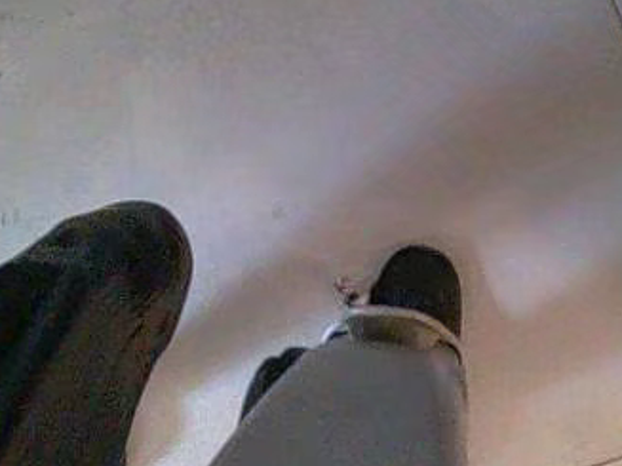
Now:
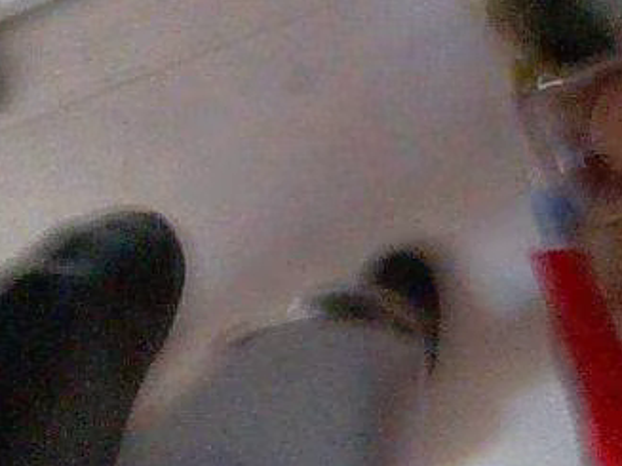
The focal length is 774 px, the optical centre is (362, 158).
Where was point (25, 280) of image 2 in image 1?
on the gripper
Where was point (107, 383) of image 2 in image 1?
on the gripper
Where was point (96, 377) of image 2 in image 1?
on the gripper
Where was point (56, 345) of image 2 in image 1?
on the gripper
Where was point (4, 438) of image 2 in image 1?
on the gripper
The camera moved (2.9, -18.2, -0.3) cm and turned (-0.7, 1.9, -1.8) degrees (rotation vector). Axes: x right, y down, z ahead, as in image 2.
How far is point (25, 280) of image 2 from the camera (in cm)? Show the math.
Same point in image 1: it moves with the camera, so can't triangulate
Depth by eye ≈ 7.7 cm
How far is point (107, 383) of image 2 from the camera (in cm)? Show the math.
Same point in image 1: it moves with the camera, so can't triangulate
Depth by eye ≈ 8.1 cm
